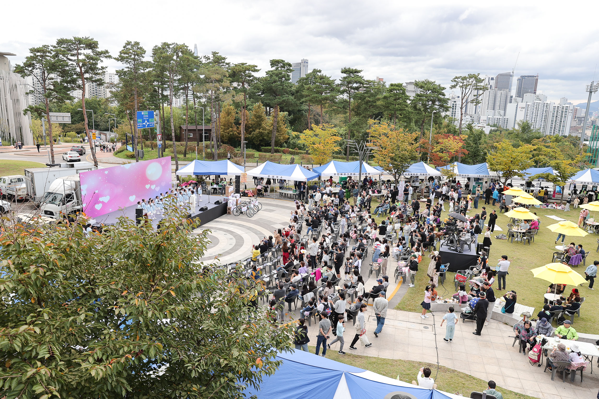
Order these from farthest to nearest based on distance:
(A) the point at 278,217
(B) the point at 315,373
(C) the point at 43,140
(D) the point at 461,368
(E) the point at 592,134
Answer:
1. (C) the point at 43,140
2. (E) the point at 592,134
3. (A) the point at 278,217
4. (D) the point at 461,368
5. (B) the point at 315,373

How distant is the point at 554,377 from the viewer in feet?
28.3

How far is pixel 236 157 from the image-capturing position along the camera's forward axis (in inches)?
2053

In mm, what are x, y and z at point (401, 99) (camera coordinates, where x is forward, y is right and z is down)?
(44094, 12753, -12528)

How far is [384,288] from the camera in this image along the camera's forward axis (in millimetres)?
10930

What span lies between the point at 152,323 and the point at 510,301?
10964 millimetres

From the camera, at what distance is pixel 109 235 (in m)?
4.85

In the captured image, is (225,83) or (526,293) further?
(225,83)

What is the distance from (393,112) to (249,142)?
24992mm

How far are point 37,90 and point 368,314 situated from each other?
36.8 m

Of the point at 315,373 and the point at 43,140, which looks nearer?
the point at 315,373

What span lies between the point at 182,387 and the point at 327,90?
155 ft

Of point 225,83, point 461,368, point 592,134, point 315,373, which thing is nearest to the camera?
point 315,373

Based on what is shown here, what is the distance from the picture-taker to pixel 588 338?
957cm

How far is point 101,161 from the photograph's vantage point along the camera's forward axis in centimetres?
4809

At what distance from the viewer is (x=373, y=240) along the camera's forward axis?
17188 millimetres

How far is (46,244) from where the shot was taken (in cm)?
392

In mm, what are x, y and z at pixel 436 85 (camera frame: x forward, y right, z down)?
(42938, 16690, -13925)

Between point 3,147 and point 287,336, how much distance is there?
70708 mm

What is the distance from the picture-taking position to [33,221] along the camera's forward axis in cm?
468

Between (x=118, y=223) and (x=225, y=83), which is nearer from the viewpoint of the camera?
(x=118, y=223)

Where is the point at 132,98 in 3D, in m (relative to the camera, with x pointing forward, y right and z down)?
(48.75, -23.17, -13.98)

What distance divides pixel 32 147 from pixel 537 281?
2937 inches
